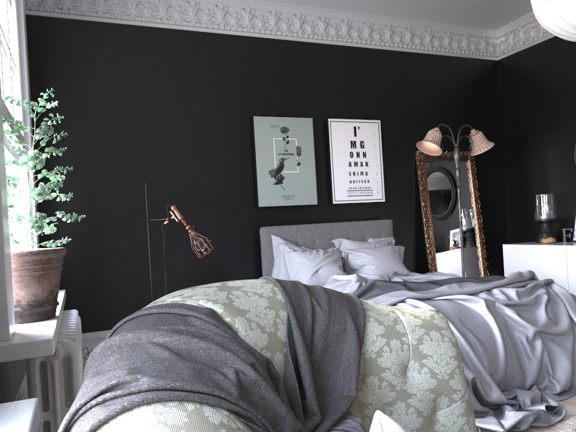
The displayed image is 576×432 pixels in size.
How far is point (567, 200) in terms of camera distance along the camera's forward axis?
637cm

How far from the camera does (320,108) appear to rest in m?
6.15

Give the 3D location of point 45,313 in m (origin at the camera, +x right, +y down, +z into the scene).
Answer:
(-1.16, 0.42, 2.40)

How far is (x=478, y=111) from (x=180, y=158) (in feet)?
14.2

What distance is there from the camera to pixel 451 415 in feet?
5.57

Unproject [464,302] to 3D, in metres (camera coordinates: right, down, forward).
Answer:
(1.32, 0.57, 3.73)

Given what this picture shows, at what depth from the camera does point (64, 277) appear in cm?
500

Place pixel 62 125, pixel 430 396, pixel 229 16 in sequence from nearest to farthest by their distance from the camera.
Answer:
1. pixel 430 396
2. pixel 62 125
3. pixel 229 16

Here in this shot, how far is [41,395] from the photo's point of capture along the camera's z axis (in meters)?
2.41

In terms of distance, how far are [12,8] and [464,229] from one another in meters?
5.72

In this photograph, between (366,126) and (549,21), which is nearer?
(549,21)

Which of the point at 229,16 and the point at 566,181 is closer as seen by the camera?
the point at 229,16

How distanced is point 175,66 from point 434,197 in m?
3.69

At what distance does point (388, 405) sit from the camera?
162 centimetres

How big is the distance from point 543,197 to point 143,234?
194 inches

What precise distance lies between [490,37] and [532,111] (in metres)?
1.27

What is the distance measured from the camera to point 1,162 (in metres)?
2.02

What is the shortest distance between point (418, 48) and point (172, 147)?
3.60 metres

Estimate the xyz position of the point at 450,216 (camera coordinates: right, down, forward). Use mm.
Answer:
(2202, -132, 6767)

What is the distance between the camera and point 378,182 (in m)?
6.40

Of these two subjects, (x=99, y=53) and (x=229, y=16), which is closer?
(x=99, y=53)

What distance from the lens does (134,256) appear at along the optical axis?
526 centimetres

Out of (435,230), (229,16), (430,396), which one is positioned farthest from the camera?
(435,230)
